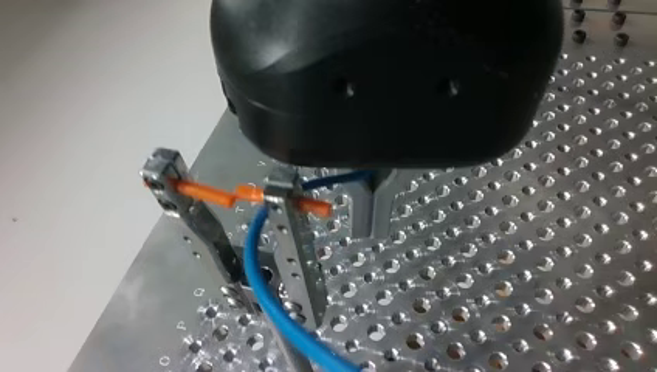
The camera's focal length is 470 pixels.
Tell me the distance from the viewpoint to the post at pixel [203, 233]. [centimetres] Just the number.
12.2
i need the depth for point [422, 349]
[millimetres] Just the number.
236
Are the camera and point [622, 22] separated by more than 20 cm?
yes
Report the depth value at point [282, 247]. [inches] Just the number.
4.6
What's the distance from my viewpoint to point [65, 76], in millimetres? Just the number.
436
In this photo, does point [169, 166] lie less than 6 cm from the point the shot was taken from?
no
